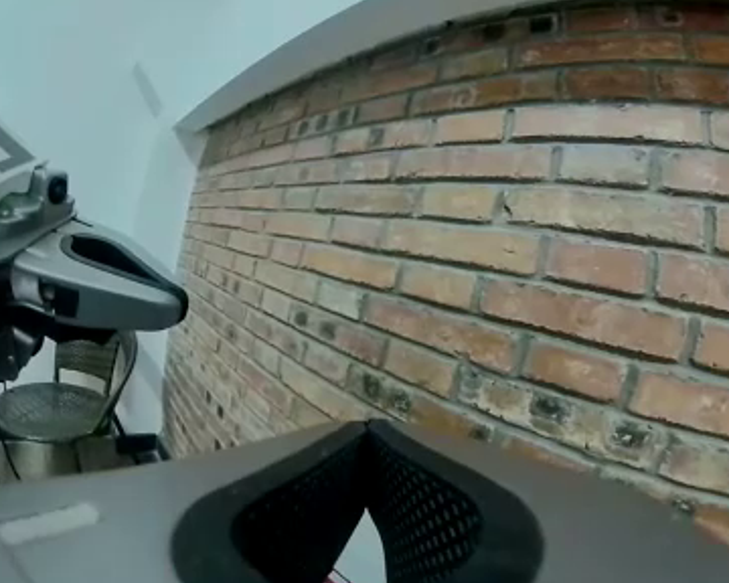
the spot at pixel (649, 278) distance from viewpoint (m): 0.25
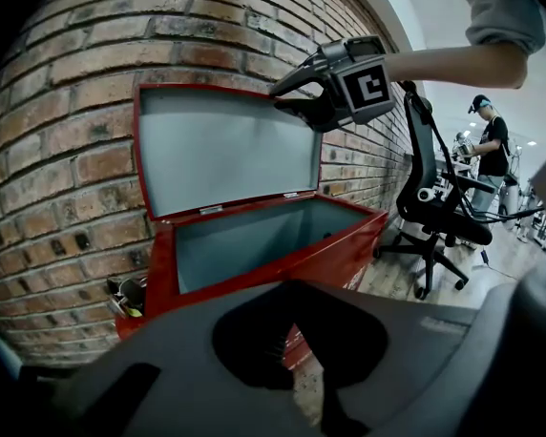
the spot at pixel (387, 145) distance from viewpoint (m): 0.64
